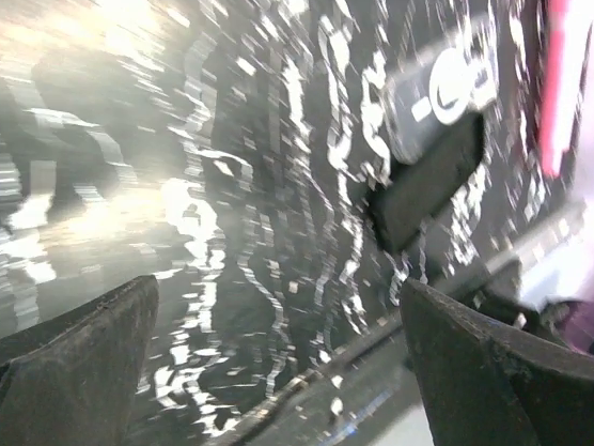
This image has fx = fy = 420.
What's the camera's distance to the spot at [515, 26] (cm)? -> 43.2 centimetres.
Please tell me the depth of the spot at [305, 340] as seen from the camera. In cm, please. -> About 35.4 centimetres from the camera.
The spot at [328, 166] or the spot at [386, 403]: which one is farther away from the camera? -> The spot at [386, 403] is deeper.
camera to the spot at [404, 20] distance pls
In cm, please. -> 33.7 centimetres, roughly.
camera to the spot at [238, 32] distance pls
In cm, please. -> Roughly 25.5 centimetres from the viewpoint.
